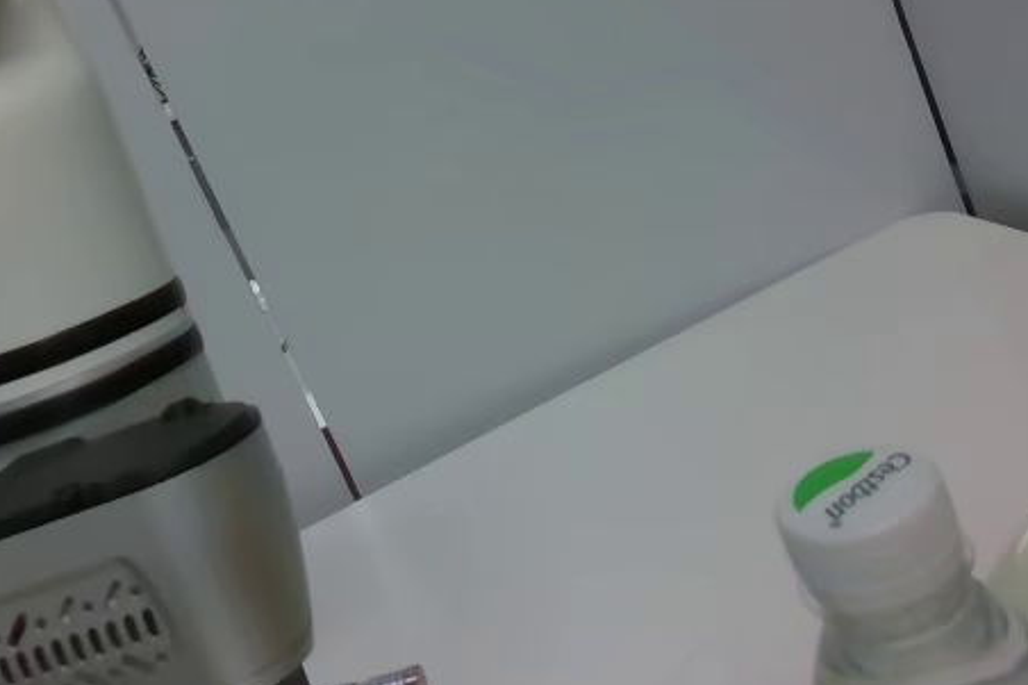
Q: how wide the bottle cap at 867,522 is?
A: approx. 3.0 centimeters
